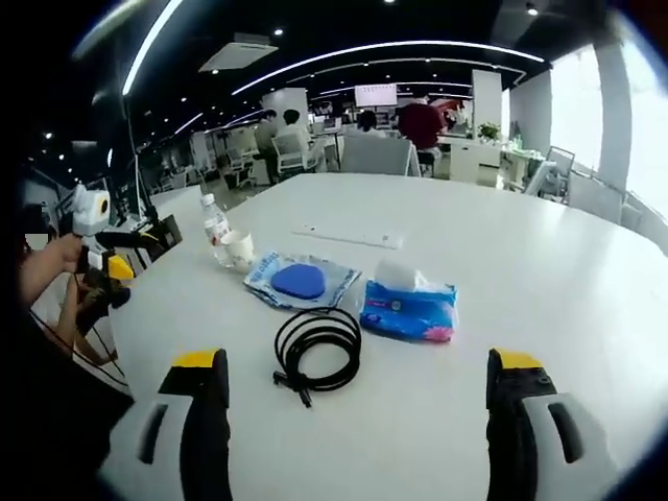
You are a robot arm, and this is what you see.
Of the packet at column 302, row 281 and the tissue pack at column 410, row 308, the one nearer the lens is the tissue pack.
The distance between the lens and the surface at column 356, row 339 is 29.0 cm.
Checking the surface at column 294, row 123 against the surface at column 324, row 260, the one with less depth is the surface at column 324, row 260.
The photo places the surface at column 271, row 400 at a depth of 22.6 cm.
Relative to the camera, the surface at column 324, row 291 sits at a depth of 37.8 cm.
